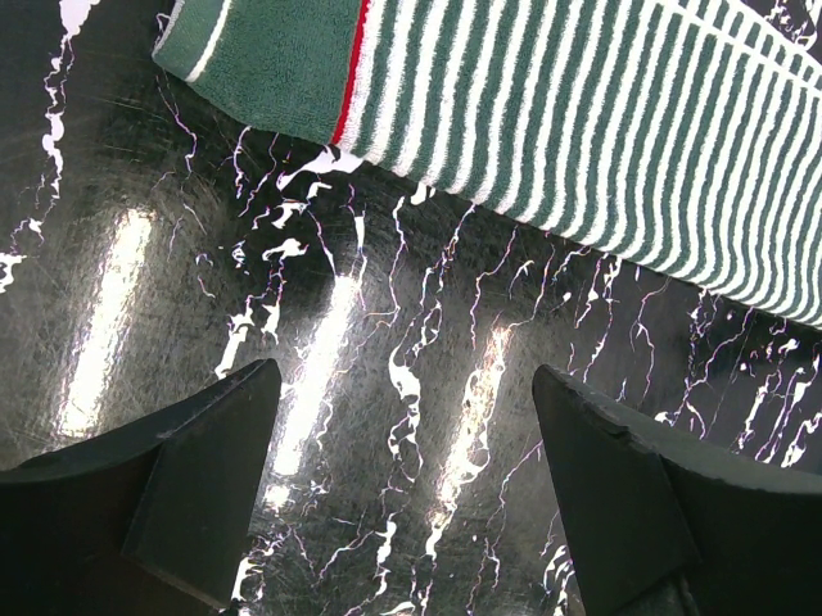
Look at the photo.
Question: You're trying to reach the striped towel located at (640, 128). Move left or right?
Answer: right

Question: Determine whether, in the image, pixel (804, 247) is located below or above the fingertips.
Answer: above

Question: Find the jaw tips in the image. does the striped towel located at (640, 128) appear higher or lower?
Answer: higher

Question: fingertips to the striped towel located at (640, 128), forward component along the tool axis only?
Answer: ~8.7 inches

